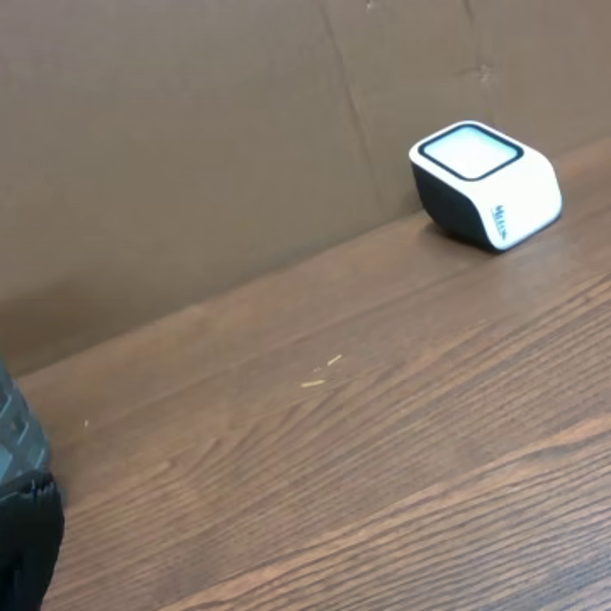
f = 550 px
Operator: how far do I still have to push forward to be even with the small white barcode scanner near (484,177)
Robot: 0.42m.
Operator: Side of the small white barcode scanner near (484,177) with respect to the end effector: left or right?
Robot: Right.
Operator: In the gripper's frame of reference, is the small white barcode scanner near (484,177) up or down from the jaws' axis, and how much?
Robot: 0.04m down.
